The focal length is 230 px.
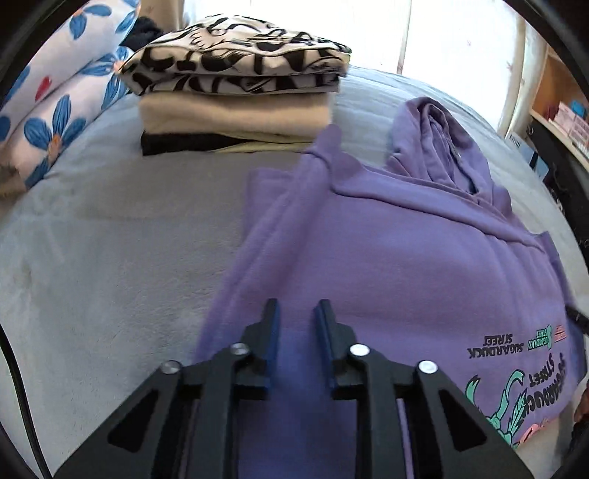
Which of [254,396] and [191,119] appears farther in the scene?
[191,119]

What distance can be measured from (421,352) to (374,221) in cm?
9.7

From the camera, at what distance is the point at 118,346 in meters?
0.11

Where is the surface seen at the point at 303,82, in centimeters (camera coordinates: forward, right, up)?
(20.6, 1.2, 19.0)

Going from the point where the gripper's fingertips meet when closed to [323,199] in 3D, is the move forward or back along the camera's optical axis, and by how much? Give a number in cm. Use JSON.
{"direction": "forward", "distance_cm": 3.3}

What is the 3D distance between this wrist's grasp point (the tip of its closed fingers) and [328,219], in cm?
6.8

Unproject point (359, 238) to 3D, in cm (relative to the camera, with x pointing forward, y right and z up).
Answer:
(14.9, 4.6, 0.8)

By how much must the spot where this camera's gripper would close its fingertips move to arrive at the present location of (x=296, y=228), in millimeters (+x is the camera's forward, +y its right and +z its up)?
(6, 3, 48)

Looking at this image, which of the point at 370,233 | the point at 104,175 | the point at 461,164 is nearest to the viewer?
the point at 370,233

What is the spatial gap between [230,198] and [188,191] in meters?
0.05

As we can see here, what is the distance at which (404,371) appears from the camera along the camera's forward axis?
6.7cm

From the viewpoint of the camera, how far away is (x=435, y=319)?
0.12 metres

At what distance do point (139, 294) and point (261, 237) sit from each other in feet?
0.34

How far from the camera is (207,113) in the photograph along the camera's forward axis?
221mm

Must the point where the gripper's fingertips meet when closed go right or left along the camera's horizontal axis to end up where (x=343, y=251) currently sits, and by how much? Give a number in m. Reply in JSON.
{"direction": "right", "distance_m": 0.033}

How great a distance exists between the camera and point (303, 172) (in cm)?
15.3

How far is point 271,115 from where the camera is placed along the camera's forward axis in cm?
22.7

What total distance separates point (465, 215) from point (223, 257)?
8.63 inches

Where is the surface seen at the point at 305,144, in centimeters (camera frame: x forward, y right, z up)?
(24.9, 1.5, 12.4)

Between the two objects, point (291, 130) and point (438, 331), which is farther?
point (291, 130)

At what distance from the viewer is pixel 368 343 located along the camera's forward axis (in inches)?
4.40

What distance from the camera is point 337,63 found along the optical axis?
0.580ft

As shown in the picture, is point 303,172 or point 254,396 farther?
point 303,172

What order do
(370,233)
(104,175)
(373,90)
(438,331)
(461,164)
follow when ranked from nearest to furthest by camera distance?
(438,331) < (370,233) < (104,175) < (461,164) < (373,90)

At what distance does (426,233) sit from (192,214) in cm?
19.6

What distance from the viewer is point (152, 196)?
0.20 metres

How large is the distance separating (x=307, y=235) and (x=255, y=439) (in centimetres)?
12.2
